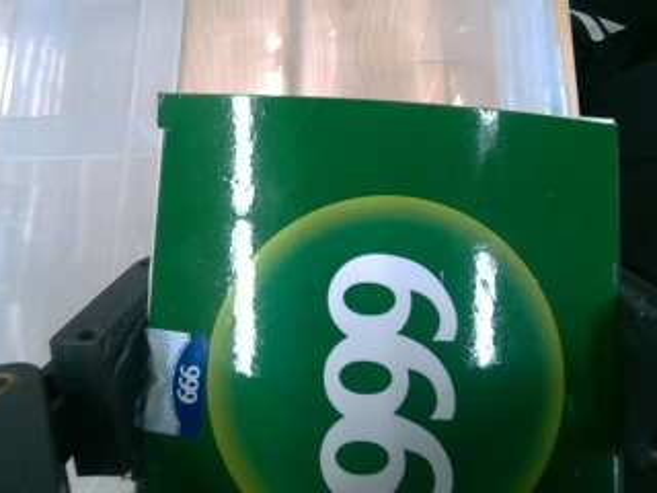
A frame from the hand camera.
### Is the surface at (573, 411) or the surface at (70, 74) the nearer one?
The surface at (573, 411).

### Estimate the distance from the camera to the surface at (545, 378).
0.071 metres.

### Work out how far the surface at (274, 352) is from the camera's viewpoint.
0.071 metres.

### Estimate the camera's range to the surface at (226, 109).
0.073 metres.

### Give me the direct distance from the surface at (274, 352) to the surface at (545, 378).
0.043 metres.

### Determine the distance from the surface at (573, 411) to the surface at (70, 74).
0.328 metres.

### I want to know how far the surface at (181, 397) is from the camera.
0.071 metres.

